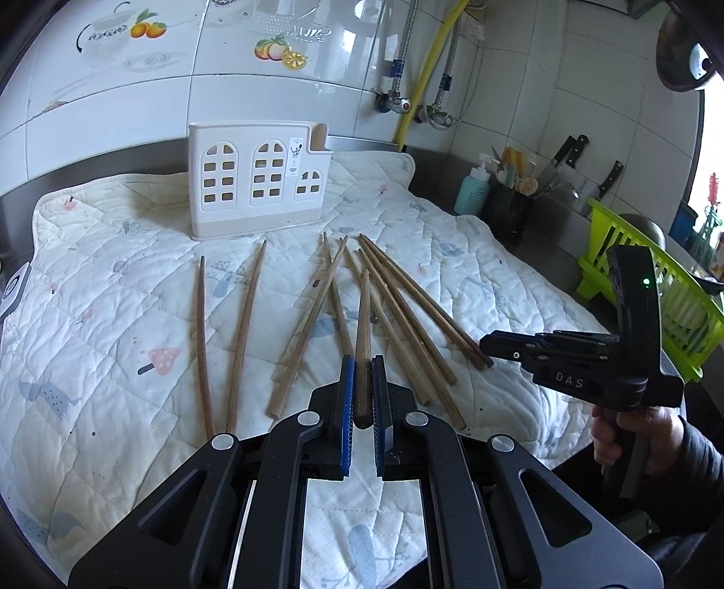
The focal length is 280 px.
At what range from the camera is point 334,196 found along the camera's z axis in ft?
1.619

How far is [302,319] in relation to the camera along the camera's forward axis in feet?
0.757

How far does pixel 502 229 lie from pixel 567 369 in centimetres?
49.0

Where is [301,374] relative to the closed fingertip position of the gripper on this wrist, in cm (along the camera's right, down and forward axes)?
(-4.4, 2.3, 5.7)

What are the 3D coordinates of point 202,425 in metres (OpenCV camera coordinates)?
(-0.099, 0.081, 0.136)

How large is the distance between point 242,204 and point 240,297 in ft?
0.448

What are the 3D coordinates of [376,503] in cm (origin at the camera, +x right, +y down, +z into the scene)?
(0.7, 11.7, 12.4)

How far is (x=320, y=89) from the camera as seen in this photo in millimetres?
411

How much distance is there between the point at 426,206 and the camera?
564 mm

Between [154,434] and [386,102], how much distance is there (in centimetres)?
62.3

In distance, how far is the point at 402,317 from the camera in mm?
254

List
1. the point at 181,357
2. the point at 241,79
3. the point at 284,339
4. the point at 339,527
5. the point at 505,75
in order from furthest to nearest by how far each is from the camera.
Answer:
the point at 505,75, the point at 241,79, the point at 284,339, the point at 181,357, the point at 339,527

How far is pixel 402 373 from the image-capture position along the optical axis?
20.7 centimetres

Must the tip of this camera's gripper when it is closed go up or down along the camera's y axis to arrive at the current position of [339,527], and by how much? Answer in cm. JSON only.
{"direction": "down", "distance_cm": 8.8}

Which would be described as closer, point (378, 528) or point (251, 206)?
point (378, 528)

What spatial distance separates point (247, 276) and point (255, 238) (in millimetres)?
82

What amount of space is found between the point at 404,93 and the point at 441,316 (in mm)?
526

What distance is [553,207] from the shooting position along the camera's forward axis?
664 millimetres

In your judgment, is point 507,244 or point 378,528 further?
point 507,244

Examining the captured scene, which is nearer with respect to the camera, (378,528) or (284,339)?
(378,528)

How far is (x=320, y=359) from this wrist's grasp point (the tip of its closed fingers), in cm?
7.9

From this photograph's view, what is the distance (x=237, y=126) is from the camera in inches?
9.48

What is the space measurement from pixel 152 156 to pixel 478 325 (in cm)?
50.8

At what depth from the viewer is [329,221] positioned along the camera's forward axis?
1.318 feet

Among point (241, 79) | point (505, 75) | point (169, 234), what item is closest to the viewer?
point (169, 234)

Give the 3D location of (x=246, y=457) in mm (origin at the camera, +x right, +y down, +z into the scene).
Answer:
(-32, 44, 61)

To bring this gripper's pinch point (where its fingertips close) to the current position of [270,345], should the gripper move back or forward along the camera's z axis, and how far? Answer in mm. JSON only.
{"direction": "forward", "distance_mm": 71}
